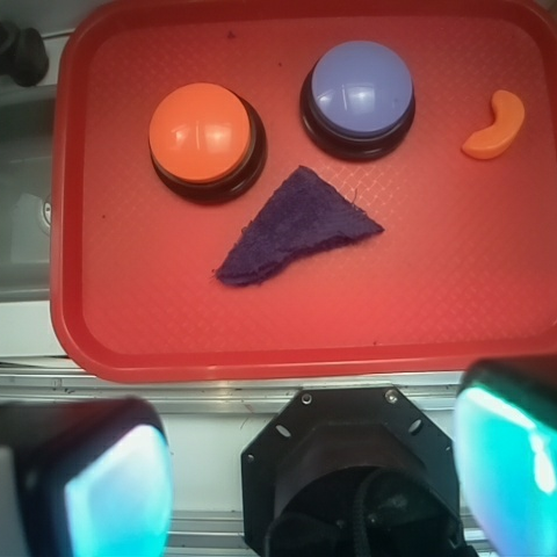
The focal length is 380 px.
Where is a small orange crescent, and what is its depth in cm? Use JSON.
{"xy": [496, 127], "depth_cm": 28.5}
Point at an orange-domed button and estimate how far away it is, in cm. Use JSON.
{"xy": [203, 137], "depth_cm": 25.2}
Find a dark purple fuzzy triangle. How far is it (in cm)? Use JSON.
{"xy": [294, 226], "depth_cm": 26.7}
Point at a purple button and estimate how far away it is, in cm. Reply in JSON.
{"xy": [359, 93], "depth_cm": 26.0}
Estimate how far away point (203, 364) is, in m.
0.271
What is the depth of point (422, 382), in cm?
27.8
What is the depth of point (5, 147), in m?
0.286
